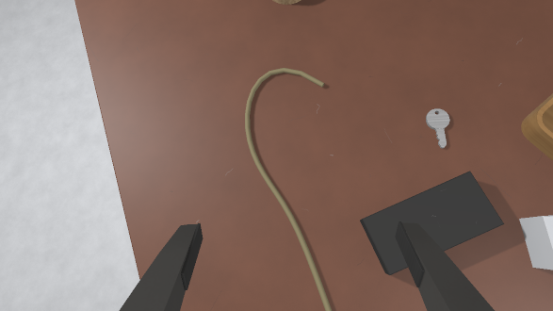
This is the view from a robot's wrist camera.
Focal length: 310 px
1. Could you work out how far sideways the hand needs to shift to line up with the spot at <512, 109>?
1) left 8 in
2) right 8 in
2)
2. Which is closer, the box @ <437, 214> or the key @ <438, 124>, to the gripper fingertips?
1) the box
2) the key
1)
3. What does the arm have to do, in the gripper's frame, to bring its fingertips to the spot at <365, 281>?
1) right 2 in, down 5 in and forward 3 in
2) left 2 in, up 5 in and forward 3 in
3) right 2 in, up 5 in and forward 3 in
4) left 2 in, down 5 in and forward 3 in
1)
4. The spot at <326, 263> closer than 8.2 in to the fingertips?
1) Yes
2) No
1)
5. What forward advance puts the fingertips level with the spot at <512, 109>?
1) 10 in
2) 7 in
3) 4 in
2)
